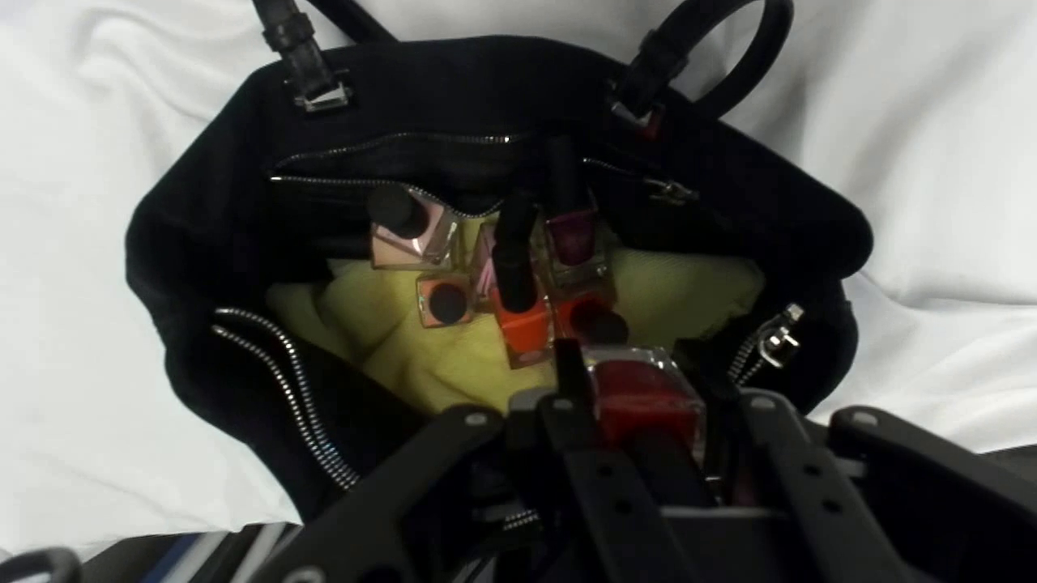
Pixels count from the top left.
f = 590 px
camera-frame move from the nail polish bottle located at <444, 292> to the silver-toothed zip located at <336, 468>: 0.03m left, 0.07m down and 0.06m back
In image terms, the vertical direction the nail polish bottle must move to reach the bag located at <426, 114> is up.
